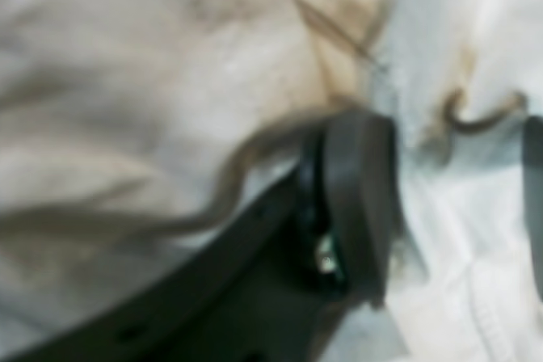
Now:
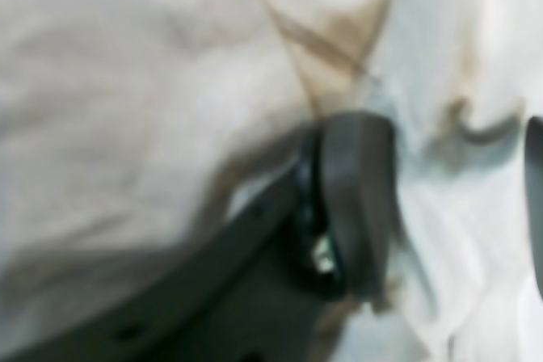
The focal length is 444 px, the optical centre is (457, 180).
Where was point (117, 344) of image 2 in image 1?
on the gripper
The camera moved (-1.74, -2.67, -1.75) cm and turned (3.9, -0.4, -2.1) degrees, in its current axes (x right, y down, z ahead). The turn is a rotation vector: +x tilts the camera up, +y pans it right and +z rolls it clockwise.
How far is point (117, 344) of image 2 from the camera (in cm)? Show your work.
In image 1: it moves with the camera, so can't triangulate
Estimated depth ≈ 5.3 cm
